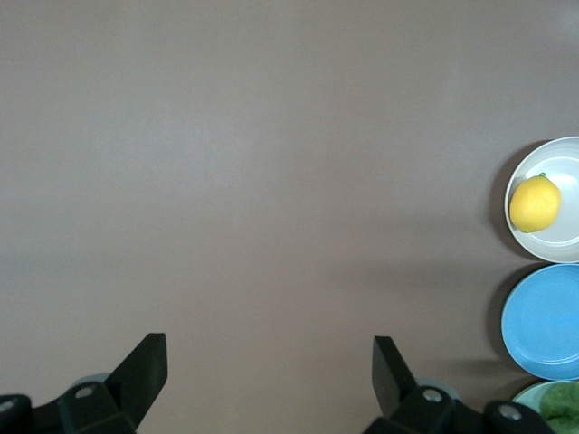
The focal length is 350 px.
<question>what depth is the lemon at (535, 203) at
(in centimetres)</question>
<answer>About 51.3 centimetres from the camera.</answer>
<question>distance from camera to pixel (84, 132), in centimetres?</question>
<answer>It's 58.6 centimetres away.</answer>
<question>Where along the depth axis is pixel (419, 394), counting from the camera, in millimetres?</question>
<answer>Close to 107 millimetres.</answer>
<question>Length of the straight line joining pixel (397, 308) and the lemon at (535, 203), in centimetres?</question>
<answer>Around 26.4 centimetres, point to point.</answer>
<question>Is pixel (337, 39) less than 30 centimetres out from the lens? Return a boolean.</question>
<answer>False</answer>
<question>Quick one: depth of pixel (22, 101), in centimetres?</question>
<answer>I'd estimate 58.4 centimetres.</answer>
